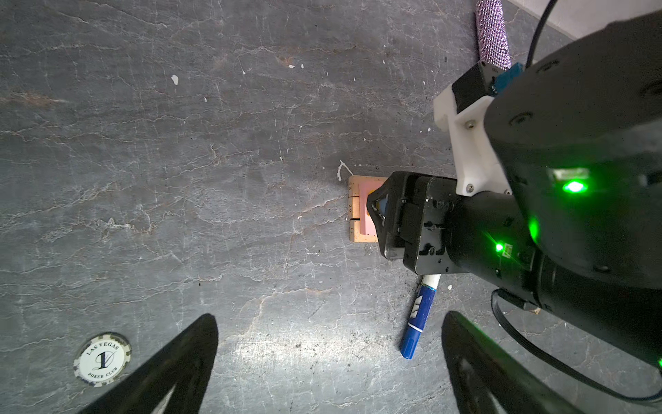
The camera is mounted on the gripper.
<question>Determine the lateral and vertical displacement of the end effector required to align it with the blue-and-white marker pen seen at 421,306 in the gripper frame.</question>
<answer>4.7in to the right, 6.5in down</answer>
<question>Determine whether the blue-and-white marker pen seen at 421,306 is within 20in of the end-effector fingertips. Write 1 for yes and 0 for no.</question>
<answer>1</answer>
